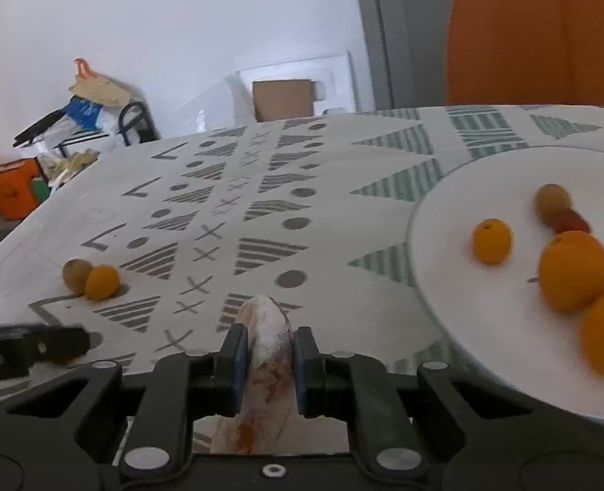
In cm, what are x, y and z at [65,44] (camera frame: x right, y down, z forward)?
(-112.6, -97.0, 168.2)

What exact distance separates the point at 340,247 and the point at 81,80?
6.177ft

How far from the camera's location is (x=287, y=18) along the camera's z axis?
149.5 cm

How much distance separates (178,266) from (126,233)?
81 mm

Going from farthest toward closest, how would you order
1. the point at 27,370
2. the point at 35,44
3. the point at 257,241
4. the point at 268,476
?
the point at 35,44 → the point at 257,241 → the point at 27,370 → the point at 268,476

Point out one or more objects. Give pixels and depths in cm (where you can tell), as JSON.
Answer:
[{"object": "red fruit", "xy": [572, 222]}, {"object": "orange chair", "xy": [566, 35], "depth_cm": 56.0}, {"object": "pale peeled citrus segment", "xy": [264, 369], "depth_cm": 11.7}, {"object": "white plate", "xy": [463, 220], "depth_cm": 24.2}, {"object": "brownish fruit", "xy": [552, 200], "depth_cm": 23.8}]

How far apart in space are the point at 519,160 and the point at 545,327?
12.4cm

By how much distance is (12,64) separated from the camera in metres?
1.769

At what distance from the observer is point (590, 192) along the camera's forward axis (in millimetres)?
240

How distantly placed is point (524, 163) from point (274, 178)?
0.207 meters

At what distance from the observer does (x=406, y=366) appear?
0.643 feet

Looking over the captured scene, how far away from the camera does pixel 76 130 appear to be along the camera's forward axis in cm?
172.9

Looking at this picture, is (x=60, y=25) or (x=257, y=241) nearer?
(x=257, y=241)

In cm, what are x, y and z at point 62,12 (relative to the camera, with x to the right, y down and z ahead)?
(-111.3, -109.5, 158.0)

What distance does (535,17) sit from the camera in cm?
55.3

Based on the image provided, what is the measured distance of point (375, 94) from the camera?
1612 mm

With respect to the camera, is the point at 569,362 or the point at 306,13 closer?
the point at 569,362

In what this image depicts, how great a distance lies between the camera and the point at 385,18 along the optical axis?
1.418 meters
